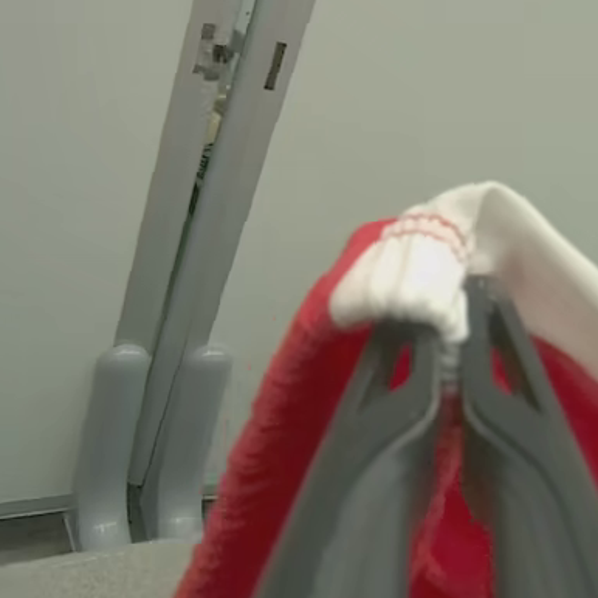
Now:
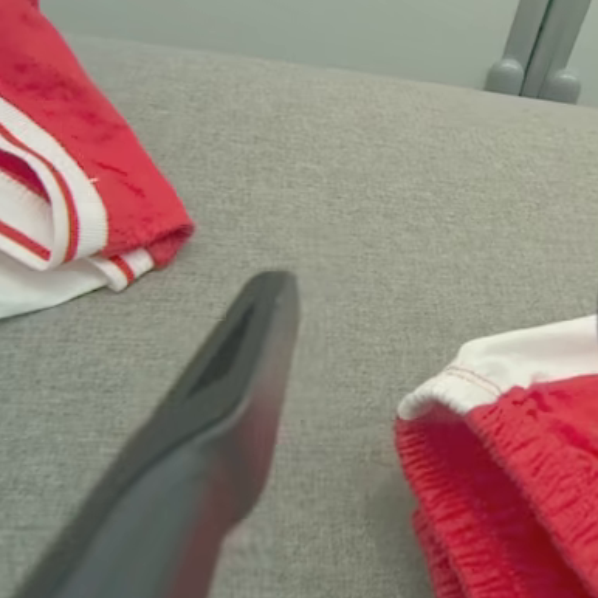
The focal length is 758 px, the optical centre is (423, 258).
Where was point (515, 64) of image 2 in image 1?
[135, 349]
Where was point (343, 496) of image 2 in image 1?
out of view
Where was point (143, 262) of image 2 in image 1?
out of view
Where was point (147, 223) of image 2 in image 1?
out of view
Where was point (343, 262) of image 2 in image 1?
out of view
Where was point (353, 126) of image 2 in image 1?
out of view
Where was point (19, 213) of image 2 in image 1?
out of view
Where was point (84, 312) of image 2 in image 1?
out of view
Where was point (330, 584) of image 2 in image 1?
out of view
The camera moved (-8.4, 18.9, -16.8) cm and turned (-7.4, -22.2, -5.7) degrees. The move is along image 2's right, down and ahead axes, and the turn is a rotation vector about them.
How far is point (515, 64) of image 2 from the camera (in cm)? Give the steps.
In image 1: (135, 349)
Lens distortion: small
Corrected for the turn = (135, 349) rotated by (7.4, 22.2, 5.7) degrees = (440, 234)
Parallax in y = 234 - 64 = 170 px
Pixels from centre = 234 - 258 = -24 px
Depth = (focal length * move down - pixels from centre * move ahead) / parallax = (758 * 18.9 - (-24) * (-16.8)) / 170 = (14326.2 - 403.2) / 170 = 13923 / 170 = 81.9 cm
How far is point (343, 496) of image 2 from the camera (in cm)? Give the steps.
In image 1: out of view, so can't triangulate
Depth by eye ≈ 21.9 cm
